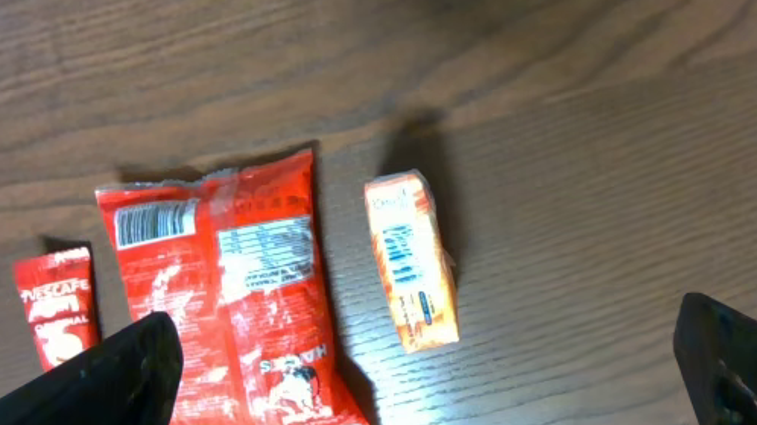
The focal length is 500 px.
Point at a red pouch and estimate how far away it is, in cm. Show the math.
Location: (52, 277)
Endpoints: (26, 318), (94, 301)
Span in pixels = sqrt((94 - 26)^2 + (318 - 301)^2) = 70 px
True span: about 3.4 cm
Depth = focal length * true span / span in pixels = 500 * 3.4 / 70 = 24.3 cm
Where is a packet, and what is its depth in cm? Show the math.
Location: (408, 249)
Endpoints: (390, 176), (435, 346)
Span in pixels = sqrt((435 - 390)^2 + (346 - 176)^2) = 176 px
True span: about 7.6 cm
Depth = focal length * true span / span in pixels = 500 * 7.6 / 176 = 21.6 cm
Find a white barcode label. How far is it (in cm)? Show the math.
Location: (151, 222)
Endpoints: (116, 229), (194, 214)
Span in pixels = sqrt((194 - 116)^2 + (229 - 214)^2) = 79 px
True span: about 4.0 cm
Depth = focal length * true span / span in pixels = 500 * 4.0 / 79 = 25.3 cm
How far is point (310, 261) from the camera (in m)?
0.243
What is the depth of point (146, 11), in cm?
26.4
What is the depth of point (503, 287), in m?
0.259
